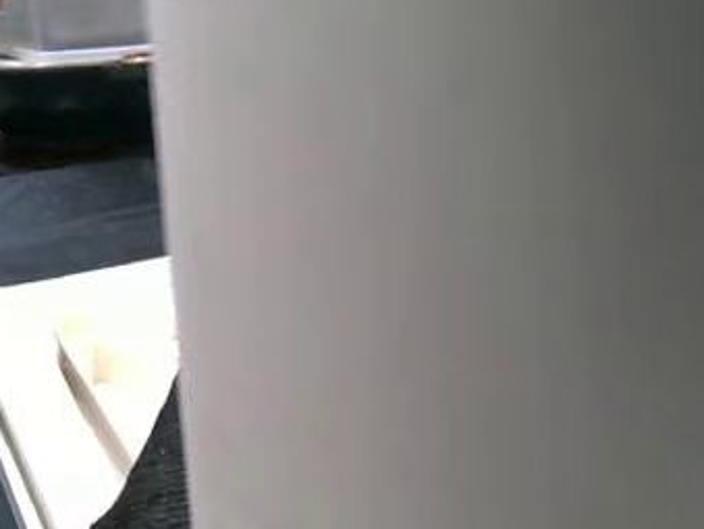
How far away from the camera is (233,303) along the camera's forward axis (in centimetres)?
5.3

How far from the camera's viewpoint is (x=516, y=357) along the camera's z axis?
48 mm

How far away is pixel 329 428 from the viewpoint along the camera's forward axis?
51 mm

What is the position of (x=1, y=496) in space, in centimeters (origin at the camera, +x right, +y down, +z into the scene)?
(-16.0, 10.6, 37.1)

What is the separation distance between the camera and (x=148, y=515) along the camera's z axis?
0.250 ft

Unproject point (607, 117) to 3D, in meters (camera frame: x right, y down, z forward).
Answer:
(0.013, -0.008, 0.045)

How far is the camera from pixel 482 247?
0.047 meters

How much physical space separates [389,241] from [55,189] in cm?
76.2

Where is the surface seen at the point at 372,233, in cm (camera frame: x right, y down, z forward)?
(0.1, -0.2, 4.8)

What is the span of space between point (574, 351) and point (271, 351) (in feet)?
0.060

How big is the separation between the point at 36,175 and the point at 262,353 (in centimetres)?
80.0

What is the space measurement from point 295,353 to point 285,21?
19mm

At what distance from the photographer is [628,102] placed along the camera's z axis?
0.045 metres

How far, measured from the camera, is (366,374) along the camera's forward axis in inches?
1.95

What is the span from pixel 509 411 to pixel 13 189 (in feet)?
2.555

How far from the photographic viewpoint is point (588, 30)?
4.4cm

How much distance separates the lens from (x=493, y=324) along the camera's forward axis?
0.157 feet
